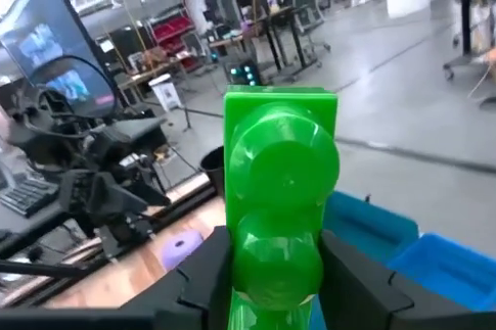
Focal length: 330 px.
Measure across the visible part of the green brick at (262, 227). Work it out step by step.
Physical size ~ 2.8 cm
Edges: (227, 227), (321, 227)
Size in pixels = 321 - 227 = 94 px
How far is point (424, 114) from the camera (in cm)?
276.3
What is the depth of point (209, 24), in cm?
481.1
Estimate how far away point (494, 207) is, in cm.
166.9
